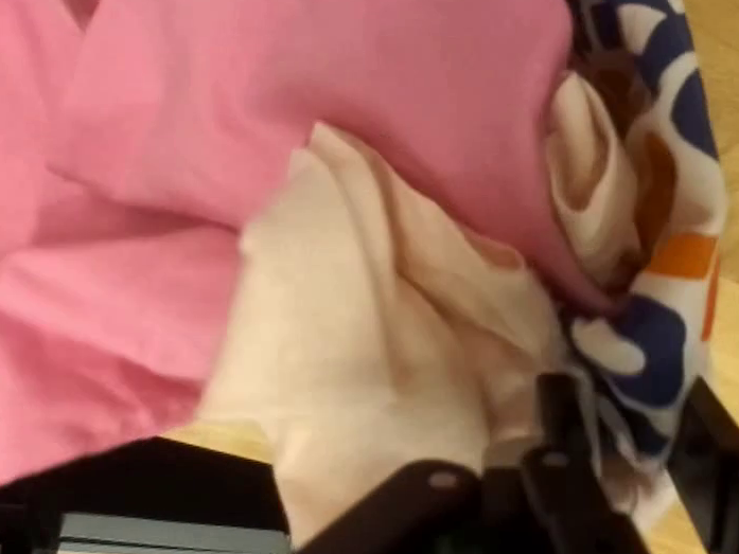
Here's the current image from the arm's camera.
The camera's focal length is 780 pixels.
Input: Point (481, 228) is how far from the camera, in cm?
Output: 16.6 cm
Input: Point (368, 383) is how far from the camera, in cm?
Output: 15.8 cm
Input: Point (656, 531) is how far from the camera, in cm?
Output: 36.5 cm
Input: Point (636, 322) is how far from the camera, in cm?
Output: 14.7 cm
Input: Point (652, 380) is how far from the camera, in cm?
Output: 14.4 cm
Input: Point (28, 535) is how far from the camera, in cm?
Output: 79.8 cm
